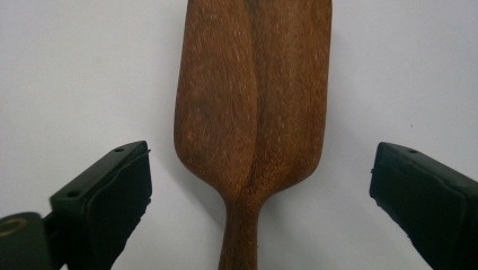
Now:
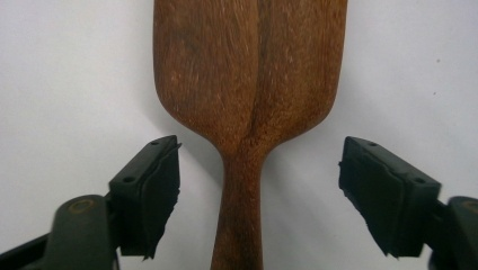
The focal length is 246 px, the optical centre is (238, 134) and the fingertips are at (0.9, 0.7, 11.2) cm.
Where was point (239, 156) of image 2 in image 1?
[239, 202]
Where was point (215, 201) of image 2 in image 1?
[218, 244]
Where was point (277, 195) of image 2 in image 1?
[275, 241]
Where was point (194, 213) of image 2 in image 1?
[199, 256]
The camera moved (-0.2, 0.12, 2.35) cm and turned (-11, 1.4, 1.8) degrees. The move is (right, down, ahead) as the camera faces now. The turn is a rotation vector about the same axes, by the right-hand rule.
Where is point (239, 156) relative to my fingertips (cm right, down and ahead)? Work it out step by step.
In image 1: (239, 202)
Lens distortion: small
Corrected for the turn = (239, 202) rotated by (11, -1.4, -1.8) degrees = (234, 153)
Parallax in x = 234 − 239 = -5 px, too small to triangulate
Depth ≈ 10.3 cm
Right of the camera = (x − centre x) × depth / focal length = (239 − 238) × 10.3 / 246 = 0.0 cm
Down from the camera = (y − centre y) × depth / focal length = (156 − 134) × 10.3 / 246 = 0.9 cm
From the fingertips = (right, down, depth) − fingertips = (0.0, 0.9, 10.3) − (0.9, 0.7, 11.2) = (-0.9, 0.2, -0.9) cm
Between the fingers? yes
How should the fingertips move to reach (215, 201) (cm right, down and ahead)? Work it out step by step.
In image 1: (218, 244)
Lens distortion: small
Corrected for the turn = (218, 244) rotated by (11, -1.4, -1.8) degrees = (216, 192)
Parallax in y = 192 − 201 = -9 px, too small to triangulate
Depth ≈ 13.4 cm
Right of the camera = (x − centre x) × depth / focal length = (215 − 238) × 13.4 / 246 = -1.3 cm
Down from the camera = (y − centre y) × depth / focal length = (201 − 134) × 13.4 / 246 = 3.6 cm
From the fingertips = (right, down, depth) − fingertips = (-1.3, 3.6, 13.4) − (0.9, 0.7, 11.2) = (-2.2, 2.9, 2.2) cm
Between the fingers? no
